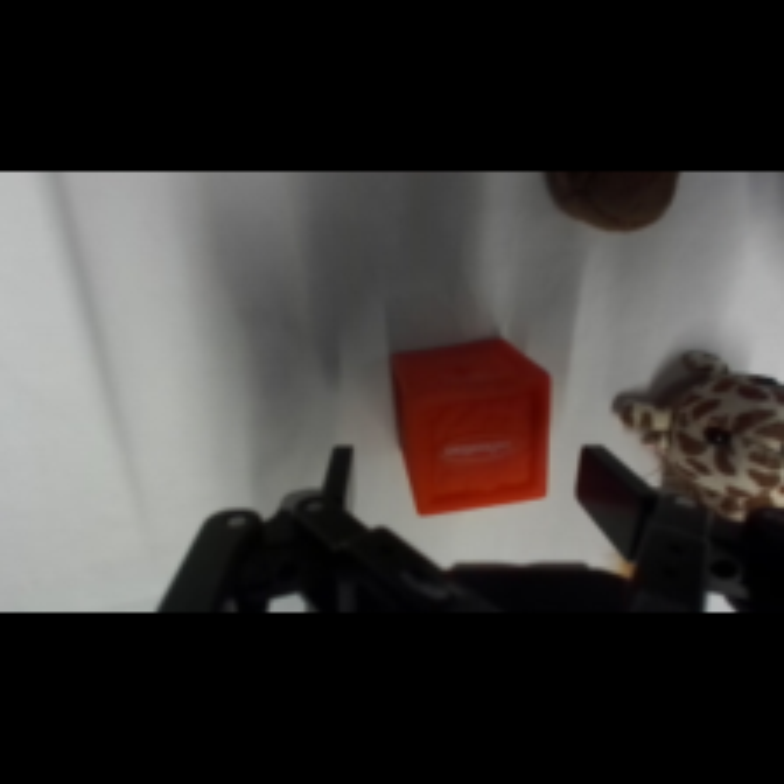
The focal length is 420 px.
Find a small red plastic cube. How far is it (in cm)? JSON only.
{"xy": [470, 425], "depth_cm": 15.8}
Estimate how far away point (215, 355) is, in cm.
19.3
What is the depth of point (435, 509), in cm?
17.1
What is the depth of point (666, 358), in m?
0.210
